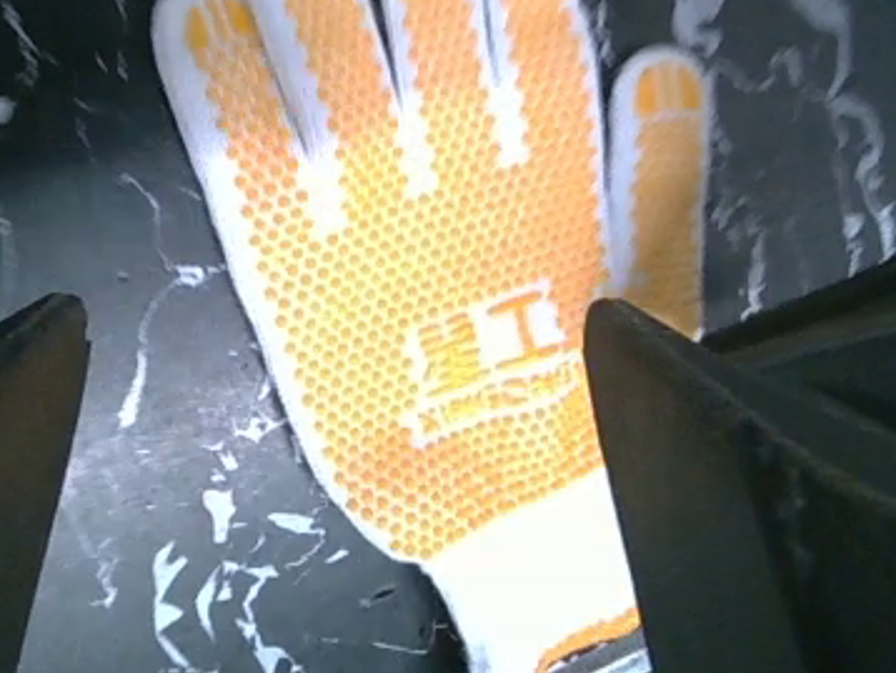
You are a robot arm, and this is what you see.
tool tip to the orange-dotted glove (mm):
98
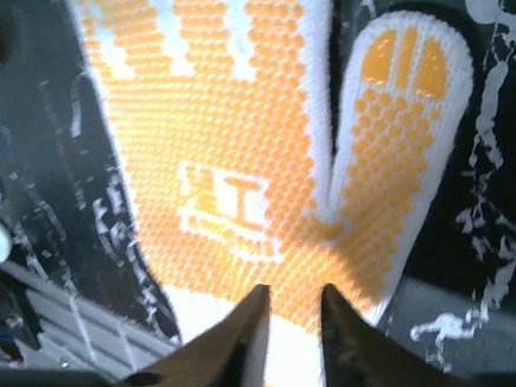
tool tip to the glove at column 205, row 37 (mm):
84
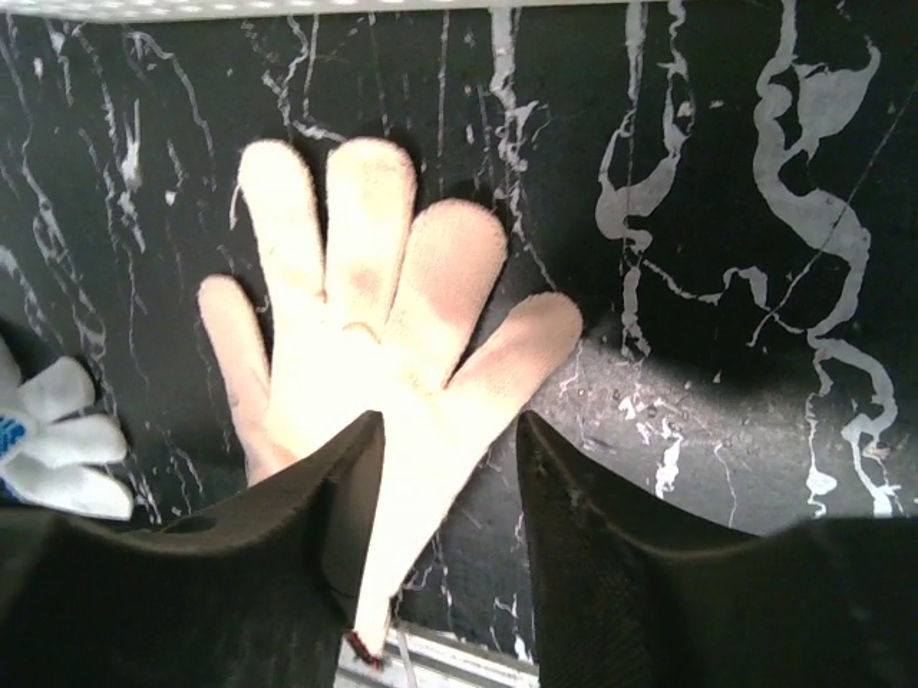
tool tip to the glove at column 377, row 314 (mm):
60
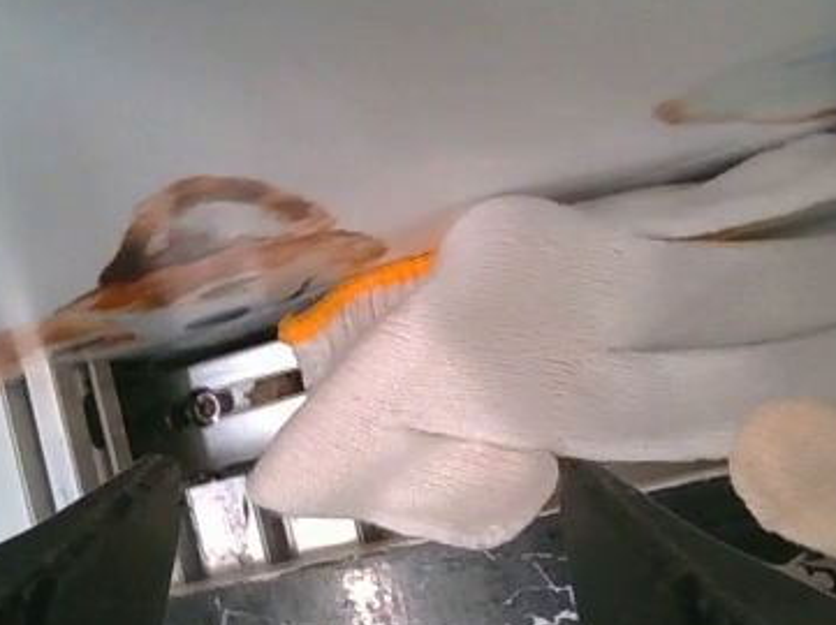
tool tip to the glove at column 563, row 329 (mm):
85
